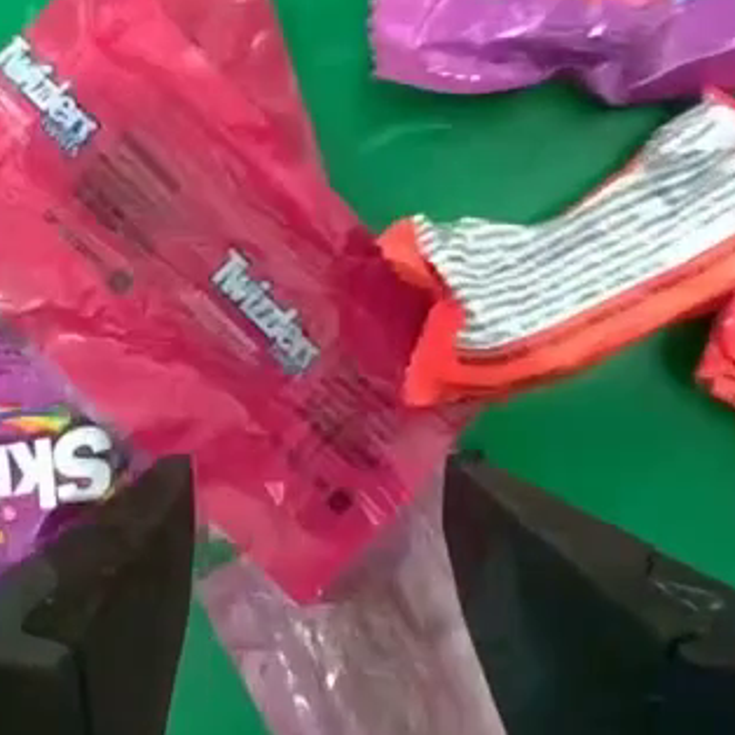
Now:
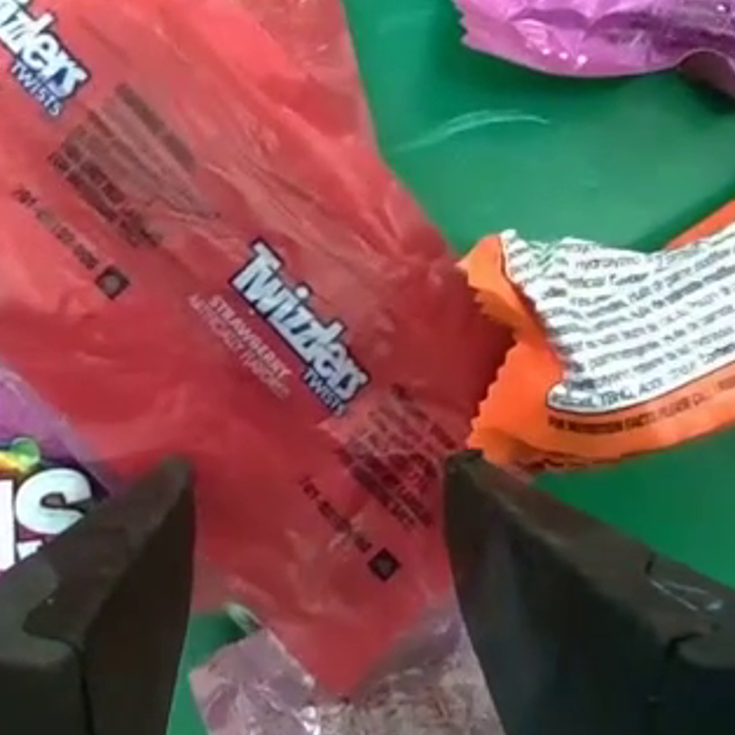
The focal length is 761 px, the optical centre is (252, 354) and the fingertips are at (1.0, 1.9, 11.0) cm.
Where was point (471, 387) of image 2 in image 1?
[400, 345]
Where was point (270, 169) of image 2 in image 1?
[238, 193]
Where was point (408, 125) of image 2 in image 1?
[345, 137]
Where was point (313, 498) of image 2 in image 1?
[281, 449]
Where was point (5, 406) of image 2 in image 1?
[42, 381]
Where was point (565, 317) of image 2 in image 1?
[461, 277]
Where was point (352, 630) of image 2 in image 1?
[318, 554]
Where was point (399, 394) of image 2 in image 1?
[344, 361]
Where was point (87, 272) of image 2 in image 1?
[101, 276]
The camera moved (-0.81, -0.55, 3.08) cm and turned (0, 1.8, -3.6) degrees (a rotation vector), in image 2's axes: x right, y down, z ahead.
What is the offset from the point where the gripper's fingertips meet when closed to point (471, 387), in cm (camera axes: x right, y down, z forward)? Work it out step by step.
Match in image 1: (400, 345)
Lens distortion: small
With the camera's turn undone = (400, 345) rotated by (0, -1.8, 3.6) degrees = (376, 354)
Shift in x = 376 − 471 = -95 px
Pixels from centre = 376 − 252 = 124 px
Depth = (focal length × move right − pixels from centre × move ahead) / shift = (761 × (-0.81) − 124 × 3.08) / (-95) = (-616.41 − 381.92) / (-95) = -998.33 / (-95) = 10.5 cm
Right of the camera = (x − centre x) × depth / focal length = (471 − 252) × 10.5 / 761 = 3.0 cm
Down from the camera = (y − centre y) × depth / focal length = (387 − 354) × 10.5 / 761 = 0.5 cm
From the fingertips = (right, down, depth) − fingertips = (3.0, 0.5, 10.5) − (1.0, 1.9, 11.0) = (2.0, -1.4, -0.5) cm
Would closing now pinch that exact spot? maybe
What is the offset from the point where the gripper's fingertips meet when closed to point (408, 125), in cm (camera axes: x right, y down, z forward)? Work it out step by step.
Match in image 1: (345, 137)
Lens distortion: small
With the camera's turn undone = (345, 137) rotated by (0, -1.8, 3.6) degrees = (334, 143)
Shift in x = 334 − 408 = -74 px
Pixels from centre = 334 − 252 = 82 px
Depth = (focal length × move right − pixels from centre × move ahead) / shift = (761 × (-0.81) − 82 × 3.08) / (-74) = (-616.41 − 252.56) / (-74) = -868.97 / (-74) = 11.7 cm
Right of the camera = (x − centre x) × depth / focal length = (408 − 252) × 11.7 / 761 = 2.4 cm
Down from the camera = (y − centre y) × depth / focal length = (125 − 354) × 11.7 / 761 = -3.5 cm
From the fingertips = (right, down, depth) − fingertips = (2.4, -3.5, 11.7) − (1.0, 1.9, 11.0) = (1.4, -5.4, 0.7) cm
Would closing now pinch that exact spot? no
